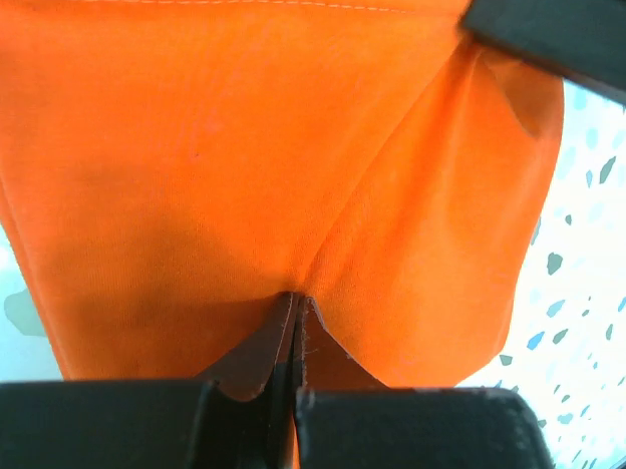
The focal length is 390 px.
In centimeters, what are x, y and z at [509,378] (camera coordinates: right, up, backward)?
(13.2, -9.7, -25.7)

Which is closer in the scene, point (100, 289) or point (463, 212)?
point (100, 289)

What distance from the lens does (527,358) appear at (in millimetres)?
262

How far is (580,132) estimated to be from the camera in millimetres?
219

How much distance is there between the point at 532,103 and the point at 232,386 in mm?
170

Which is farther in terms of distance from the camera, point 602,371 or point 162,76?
point 602,371

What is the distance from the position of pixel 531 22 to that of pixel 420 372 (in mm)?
147

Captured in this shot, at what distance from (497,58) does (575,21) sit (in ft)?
0.124

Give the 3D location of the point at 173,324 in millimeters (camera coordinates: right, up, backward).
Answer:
(-43, -27, -120)

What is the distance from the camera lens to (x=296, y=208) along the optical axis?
0.131m

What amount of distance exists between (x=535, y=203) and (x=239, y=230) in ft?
0.494

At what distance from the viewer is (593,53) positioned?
117 millimetres

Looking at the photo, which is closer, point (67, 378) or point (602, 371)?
point (67, 378)

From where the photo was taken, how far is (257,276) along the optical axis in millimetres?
130

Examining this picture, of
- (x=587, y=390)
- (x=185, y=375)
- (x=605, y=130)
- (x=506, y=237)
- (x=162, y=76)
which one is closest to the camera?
(x=162, y=76)

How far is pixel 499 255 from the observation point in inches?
7.38

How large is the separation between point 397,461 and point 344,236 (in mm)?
115

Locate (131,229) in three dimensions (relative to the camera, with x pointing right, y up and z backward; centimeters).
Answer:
(-5.0, 0.1, -10.8)

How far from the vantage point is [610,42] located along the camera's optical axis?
114 millimetres

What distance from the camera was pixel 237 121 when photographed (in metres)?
0.115

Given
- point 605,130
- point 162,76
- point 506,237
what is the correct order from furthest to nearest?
1. point 605,130
2. point 506,237
3. point 162,76

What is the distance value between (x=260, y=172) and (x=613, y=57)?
0.364 feet

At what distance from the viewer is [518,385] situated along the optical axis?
0.874ft
